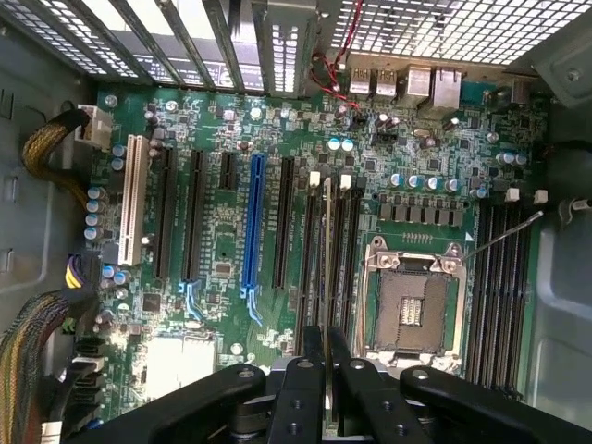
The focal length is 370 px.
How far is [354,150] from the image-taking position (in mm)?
257

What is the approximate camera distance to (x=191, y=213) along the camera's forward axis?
9.75 inches

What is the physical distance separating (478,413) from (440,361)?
0.190 metres

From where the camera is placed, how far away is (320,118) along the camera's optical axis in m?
0.255

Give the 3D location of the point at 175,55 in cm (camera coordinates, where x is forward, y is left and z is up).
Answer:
(20.2, 6.7, 9.6)

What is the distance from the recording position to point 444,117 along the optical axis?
250mm

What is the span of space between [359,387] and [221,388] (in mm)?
35

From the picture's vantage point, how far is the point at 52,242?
0.736 feet

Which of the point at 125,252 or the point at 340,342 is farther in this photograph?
the point at 125,252

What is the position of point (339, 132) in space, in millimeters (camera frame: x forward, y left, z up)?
(257, -31, 66)

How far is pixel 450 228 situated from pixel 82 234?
259 mm

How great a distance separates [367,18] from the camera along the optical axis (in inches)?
7.14

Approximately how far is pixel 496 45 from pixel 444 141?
72 millimetres

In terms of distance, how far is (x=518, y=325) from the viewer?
259mm

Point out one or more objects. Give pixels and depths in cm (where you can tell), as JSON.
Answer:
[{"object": "empty processor socket", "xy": [413, 302], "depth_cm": 25.8}, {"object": "ram", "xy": [326, 268]}]

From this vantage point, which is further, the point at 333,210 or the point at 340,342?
the point at 333,210

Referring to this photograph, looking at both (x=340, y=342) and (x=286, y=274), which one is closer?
(x=340, y=342)

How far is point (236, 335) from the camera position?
0.255m
